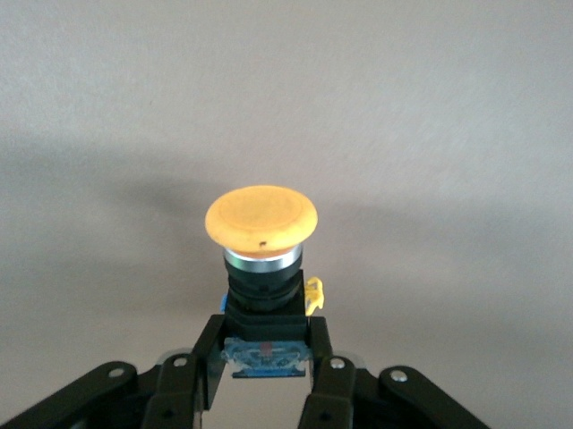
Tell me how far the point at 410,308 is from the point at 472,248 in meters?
0.060

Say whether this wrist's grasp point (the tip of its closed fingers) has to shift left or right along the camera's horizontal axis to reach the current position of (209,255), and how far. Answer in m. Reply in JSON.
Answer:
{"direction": "left", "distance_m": 0.042}

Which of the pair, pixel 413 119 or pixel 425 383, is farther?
pixel 413 119

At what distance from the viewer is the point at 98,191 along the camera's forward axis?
0.212 meters

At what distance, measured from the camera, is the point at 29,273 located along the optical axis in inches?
8.62

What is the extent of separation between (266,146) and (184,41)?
7.5cm

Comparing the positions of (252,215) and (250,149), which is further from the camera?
(250,149)

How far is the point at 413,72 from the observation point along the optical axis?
0.696ft

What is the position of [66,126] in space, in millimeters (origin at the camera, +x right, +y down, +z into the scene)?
(-132, -54, 203)

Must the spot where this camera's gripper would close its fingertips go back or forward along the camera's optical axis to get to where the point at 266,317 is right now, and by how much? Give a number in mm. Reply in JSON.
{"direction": "back", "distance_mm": 33}

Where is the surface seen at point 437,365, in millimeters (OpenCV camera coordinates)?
(110, 110, 255)

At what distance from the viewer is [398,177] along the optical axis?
0.225m

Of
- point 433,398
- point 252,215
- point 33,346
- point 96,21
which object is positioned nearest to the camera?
point 433,398

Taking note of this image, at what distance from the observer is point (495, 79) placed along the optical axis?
0.712 ft

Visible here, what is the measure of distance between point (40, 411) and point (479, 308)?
0.257 metres

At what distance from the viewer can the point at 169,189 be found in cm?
21.5

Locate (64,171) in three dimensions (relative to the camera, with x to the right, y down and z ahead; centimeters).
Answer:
(-13.6, -2.9, 20.8)

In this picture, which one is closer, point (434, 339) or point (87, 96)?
point (87, 96)

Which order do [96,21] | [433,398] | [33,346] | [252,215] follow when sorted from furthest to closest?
[33,346], [96,21], [252,215], [433,398]

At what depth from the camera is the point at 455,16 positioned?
0.681ft

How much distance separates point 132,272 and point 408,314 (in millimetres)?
191

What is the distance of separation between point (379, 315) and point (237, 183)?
0.438 feet

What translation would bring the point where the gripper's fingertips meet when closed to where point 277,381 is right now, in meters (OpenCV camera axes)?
(0.002, 0.054, 0.083)

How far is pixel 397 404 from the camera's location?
101mm

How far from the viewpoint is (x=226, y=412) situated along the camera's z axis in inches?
9.82

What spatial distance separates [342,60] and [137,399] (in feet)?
0.651

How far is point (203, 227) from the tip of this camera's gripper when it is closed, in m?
0.092
